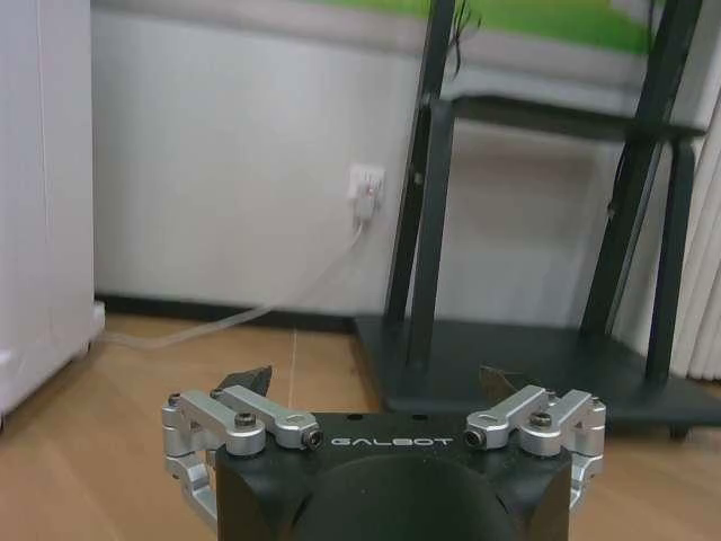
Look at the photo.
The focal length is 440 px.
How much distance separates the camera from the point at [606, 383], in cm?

82

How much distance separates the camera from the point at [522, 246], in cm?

116

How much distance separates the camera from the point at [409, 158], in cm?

99

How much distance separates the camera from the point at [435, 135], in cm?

78

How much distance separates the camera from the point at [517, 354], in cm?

90

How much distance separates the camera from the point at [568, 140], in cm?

108

